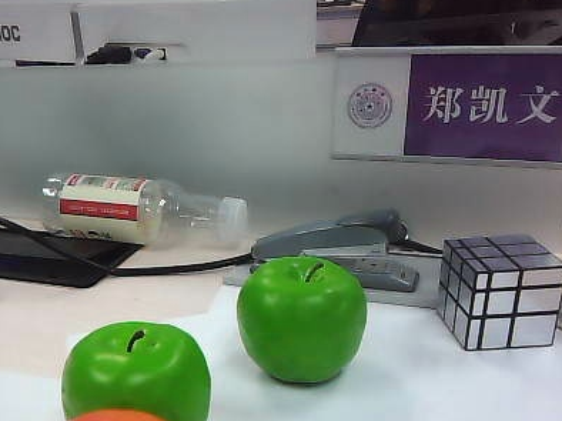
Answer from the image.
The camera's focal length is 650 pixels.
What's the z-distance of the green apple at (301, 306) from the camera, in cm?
37.7 centimetres
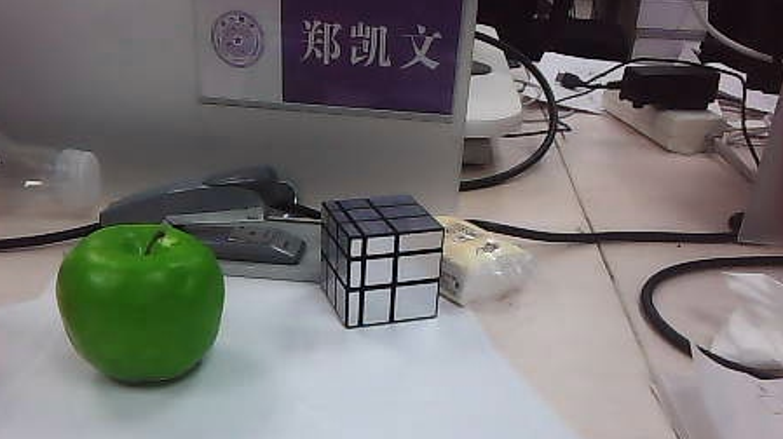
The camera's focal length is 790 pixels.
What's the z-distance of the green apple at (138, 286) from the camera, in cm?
36.8 centimetres
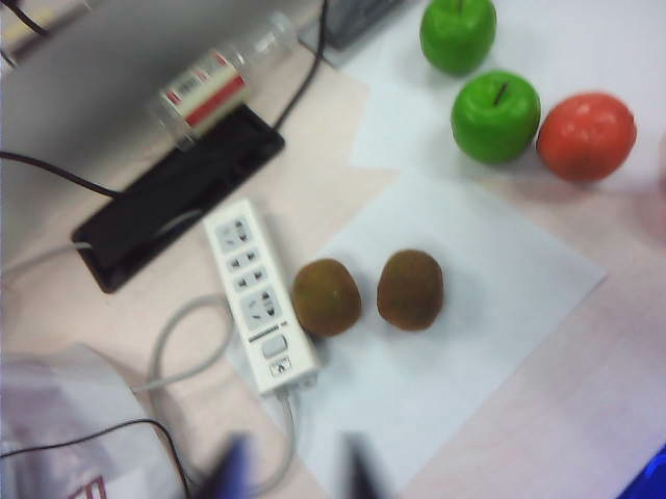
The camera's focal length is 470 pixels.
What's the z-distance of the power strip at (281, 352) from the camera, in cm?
41.2 centimetres
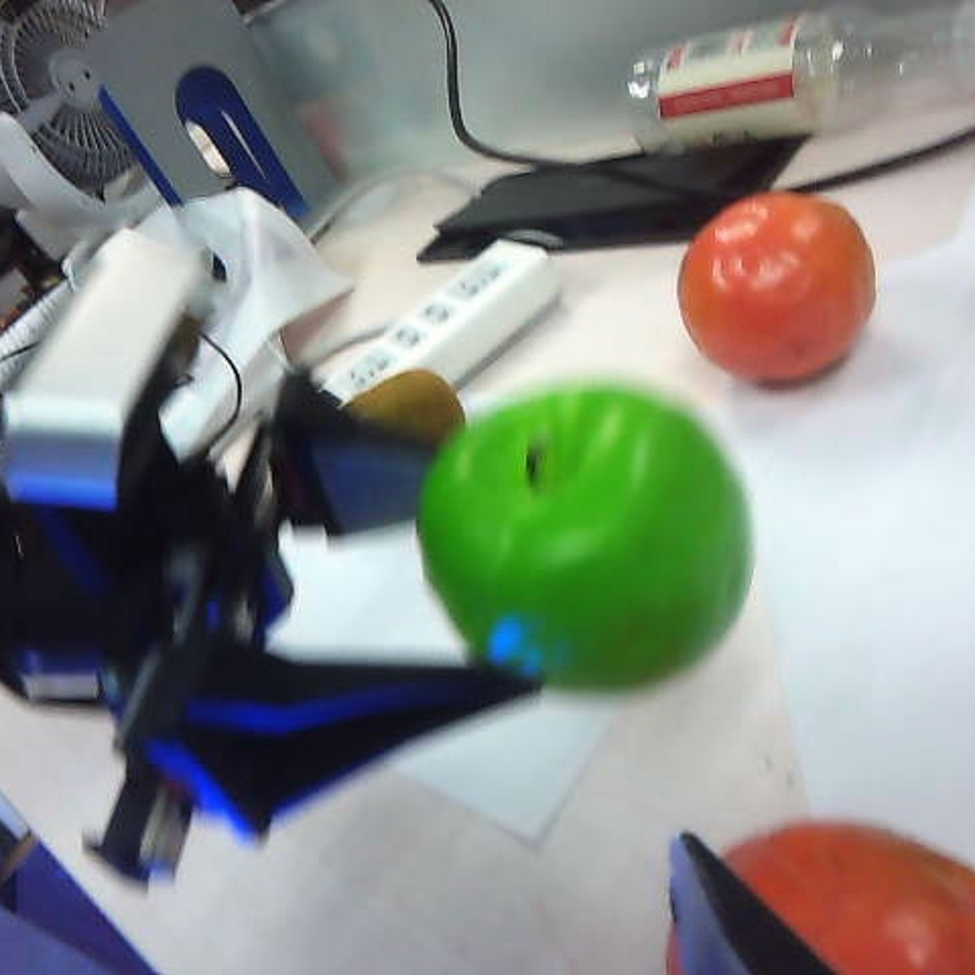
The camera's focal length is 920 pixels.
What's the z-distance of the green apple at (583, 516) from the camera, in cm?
19.9 centimetres
